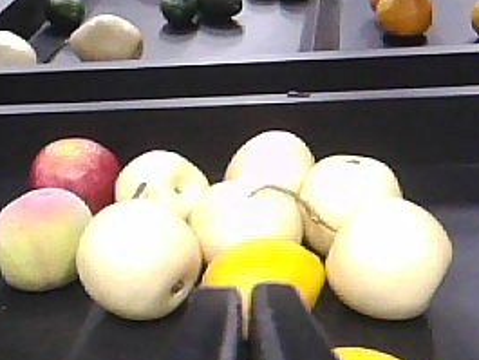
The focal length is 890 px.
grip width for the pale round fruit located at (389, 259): 7.1 cm.
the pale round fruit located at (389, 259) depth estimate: 57.4 cm.
